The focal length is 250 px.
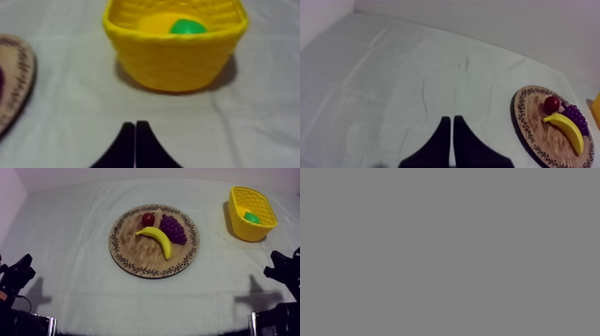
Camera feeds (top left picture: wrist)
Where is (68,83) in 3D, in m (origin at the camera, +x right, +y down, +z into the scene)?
(-0.122, 0.000, 0.355)

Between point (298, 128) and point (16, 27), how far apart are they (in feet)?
1.803

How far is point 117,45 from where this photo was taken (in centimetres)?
28.5

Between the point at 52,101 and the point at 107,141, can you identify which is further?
the point at 52,101

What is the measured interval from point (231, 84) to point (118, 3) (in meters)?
0.201

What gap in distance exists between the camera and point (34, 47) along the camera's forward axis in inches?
16.33

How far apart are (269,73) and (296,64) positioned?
0.067 metres

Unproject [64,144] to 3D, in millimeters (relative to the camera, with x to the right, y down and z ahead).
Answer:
(-105, 76, 286)

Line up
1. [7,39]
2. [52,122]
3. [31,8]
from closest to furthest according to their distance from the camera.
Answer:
[52,122], [7,39], [31,8]

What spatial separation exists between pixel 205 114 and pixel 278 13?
32.2cm

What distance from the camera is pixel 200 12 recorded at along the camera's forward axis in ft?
1.430

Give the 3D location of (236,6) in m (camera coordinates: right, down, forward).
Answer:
(0.121, -0.107, 0.314)

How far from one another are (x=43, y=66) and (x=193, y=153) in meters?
0.272

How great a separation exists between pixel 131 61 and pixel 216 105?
12.7 centimetres

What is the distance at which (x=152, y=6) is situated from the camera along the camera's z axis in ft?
1.448

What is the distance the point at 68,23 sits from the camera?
460mm

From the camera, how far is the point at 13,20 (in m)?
0.484

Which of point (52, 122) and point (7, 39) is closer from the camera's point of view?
point (52, 122)

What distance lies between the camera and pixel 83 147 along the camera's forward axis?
0.935 ft

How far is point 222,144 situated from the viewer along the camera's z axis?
28.4cm

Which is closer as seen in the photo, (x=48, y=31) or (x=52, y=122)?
(x=52, y=122)

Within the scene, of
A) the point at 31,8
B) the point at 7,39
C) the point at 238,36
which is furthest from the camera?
the point at 31,8

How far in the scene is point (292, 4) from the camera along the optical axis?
493 mm
